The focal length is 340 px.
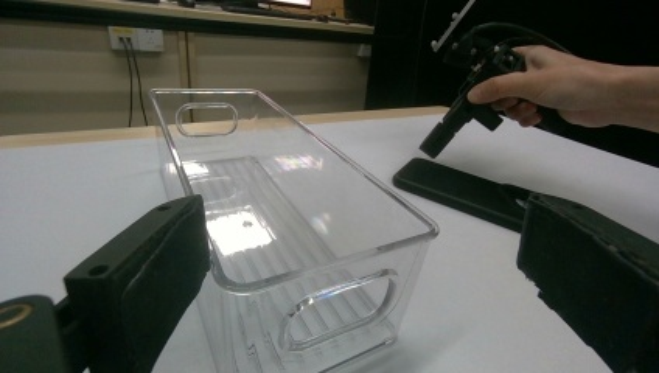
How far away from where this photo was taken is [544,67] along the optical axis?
0.322 meters

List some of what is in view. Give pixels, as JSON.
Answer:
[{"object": "clear bin", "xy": [297, 226]}]

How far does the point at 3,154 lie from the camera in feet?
1.038

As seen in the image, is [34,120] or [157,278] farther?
[34,120]

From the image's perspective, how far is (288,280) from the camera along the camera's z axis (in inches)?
4.59

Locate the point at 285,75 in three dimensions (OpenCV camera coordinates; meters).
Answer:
(-0.227, -0.559, 1.694)

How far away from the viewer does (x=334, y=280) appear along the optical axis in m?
0.131

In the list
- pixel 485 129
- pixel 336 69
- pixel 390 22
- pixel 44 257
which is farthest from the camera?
pixel 336 69

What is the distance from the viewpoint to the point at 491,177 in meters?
0.409

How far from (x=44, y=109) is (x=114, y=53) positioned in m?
0.309

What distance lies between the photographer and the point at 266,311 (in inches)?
4.79

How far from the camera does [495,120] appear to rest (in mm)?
365

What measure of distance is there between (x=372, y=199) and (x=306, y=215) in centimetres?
9.4

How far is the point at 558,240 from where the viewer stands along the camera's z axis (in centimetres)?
8.1

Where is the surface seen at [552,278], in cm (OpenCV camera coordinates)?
(5.5, 2.3, 8.3)

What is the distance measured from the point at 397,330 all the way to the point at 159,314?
0.144 metres

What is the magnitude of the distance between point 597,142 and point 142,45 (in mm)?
1544

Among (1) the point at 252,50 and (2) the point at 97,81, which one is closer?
(2) the point at 97,81
